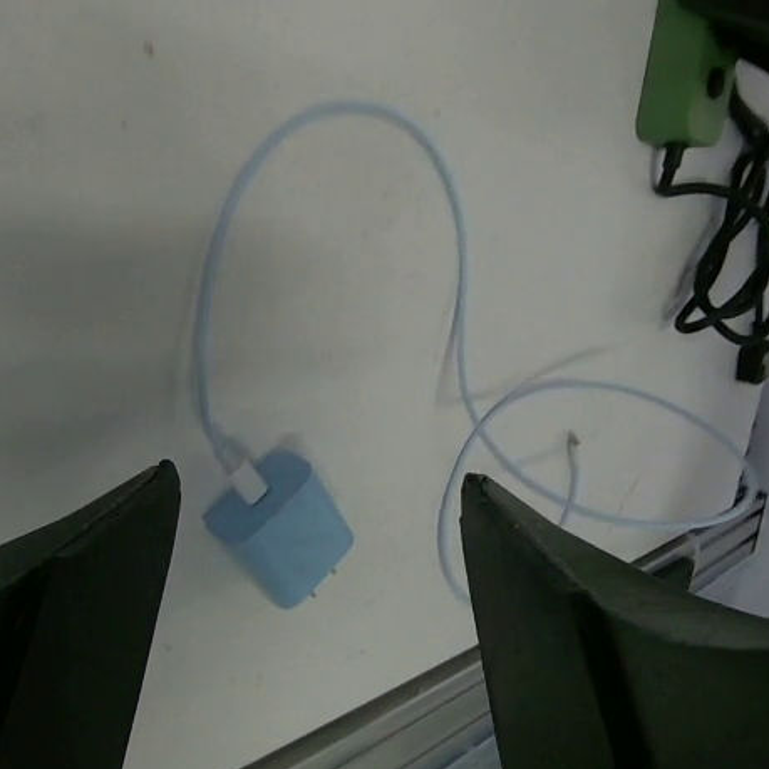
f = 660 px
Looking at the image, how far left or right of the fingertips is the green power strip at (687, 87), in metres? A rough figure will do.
Taken left-right from the claw, the green power strip at (687, 87) is located 0.19 metres to the right.
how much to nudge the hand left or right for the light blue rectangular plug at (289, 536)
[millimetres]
Seen from the wrist camera, the light blue rectangular plug at (289, 536) is offset from the fingertips by 15 millimetres to the left.
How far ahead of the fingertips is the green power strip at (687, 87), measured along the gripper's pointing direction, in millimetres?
Along the gripper's pointing direction, the green power strip at (687, 87) lies ahead of the fingertips by 274 millimetres.
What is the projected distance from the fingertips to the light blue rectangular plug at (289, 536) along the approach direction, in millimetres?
Measured along the approach axis, the fingertips are short of the light blue rectangular plug at (289, 536) by 34 millimetres.
